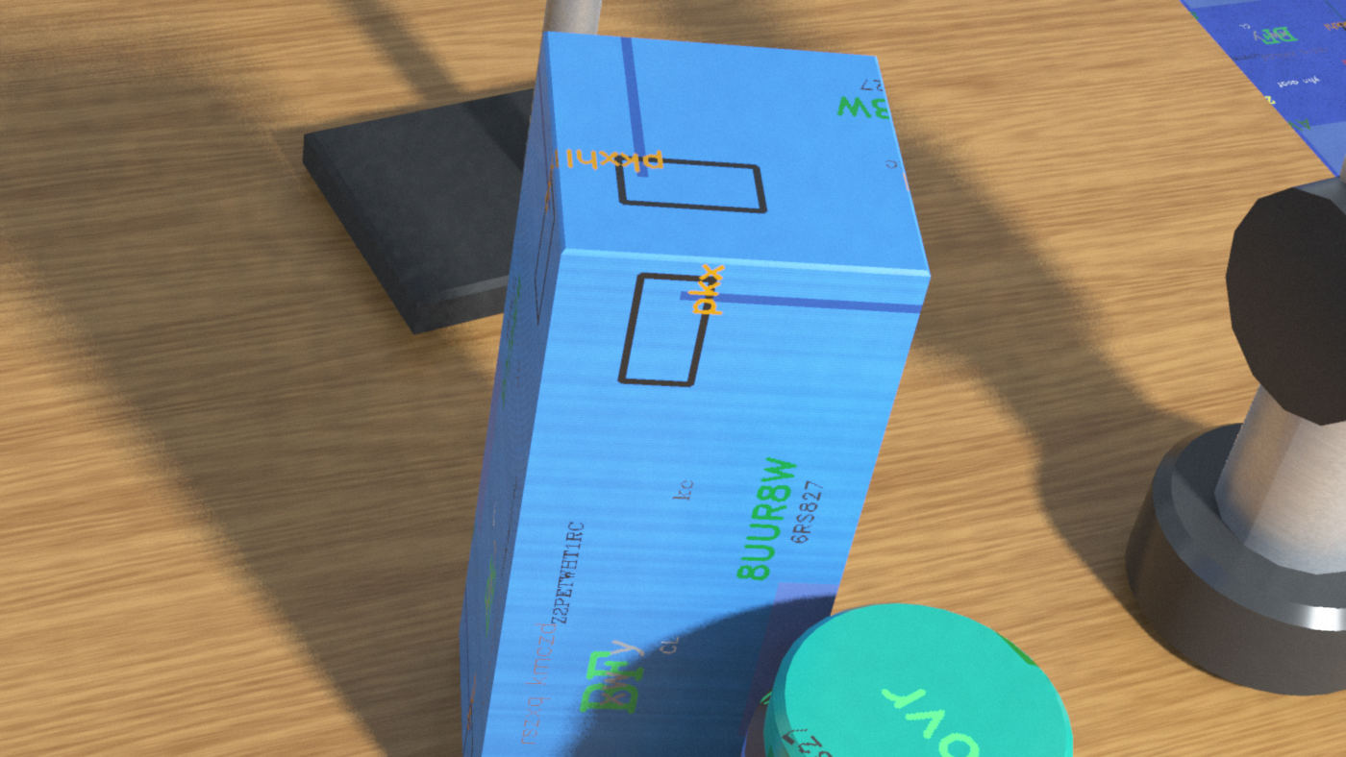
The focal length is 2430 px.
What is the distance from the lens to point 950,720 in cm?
49.2

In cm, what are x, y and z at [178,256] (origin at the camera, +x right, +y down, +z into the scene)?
(-14.6, -3.6, 72.0)

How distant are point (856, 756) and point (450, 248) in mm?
282

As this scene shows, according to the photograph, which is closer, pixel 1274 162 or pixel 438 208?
pixel 438 208

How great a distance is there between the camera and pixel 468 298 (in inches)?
27.90

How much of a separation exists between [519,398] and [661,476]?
38 mm

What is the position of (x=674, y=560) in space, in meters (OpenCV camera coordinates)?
(0.000, 0.038, 0.513)

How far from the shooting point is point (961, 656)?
0.505m

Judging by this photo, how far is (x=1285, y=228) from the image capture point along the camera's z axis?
591 millimetres

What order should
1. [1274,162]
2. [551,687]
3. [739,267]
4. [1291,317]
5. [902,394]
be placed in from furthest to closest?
[1274,162] > [902,394] > [1291,317] > [551,687] > [739,267]

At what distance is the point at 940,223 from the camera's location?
2.584 feet

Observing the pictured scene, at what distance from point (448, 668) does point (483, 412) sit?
0.312 feet

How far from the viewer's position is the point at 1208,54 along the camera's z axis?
34.84 inches

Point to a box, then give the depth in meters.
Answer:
(682, 390), 0.478 meters

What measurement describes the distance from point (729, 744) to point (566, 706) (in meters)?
0.041

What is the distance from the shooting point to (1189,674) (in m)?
0.659

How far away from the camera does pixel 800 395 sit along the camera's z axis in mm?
482

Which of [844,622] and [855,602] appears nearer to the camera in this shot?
[844,622]
